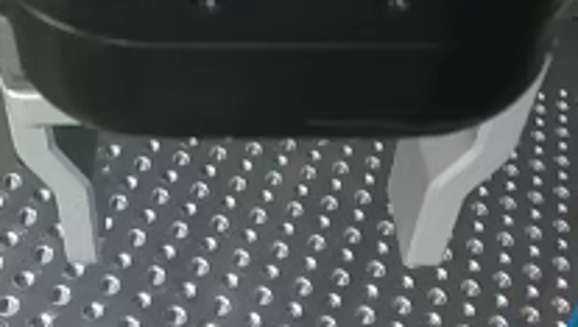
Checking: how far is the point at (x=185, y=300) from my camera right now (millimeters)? 325 mm
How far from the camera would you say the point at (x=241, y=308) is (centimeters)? 33 cm
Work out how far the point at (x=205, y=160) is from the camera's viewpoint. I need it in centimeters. 39 cm
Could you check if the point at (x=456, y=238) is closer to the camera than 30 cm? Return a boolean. False
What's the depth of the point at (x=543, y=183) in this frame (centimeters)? 47 cm
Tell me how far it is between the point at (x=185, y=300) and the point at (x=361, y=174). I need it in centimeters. 13 cm
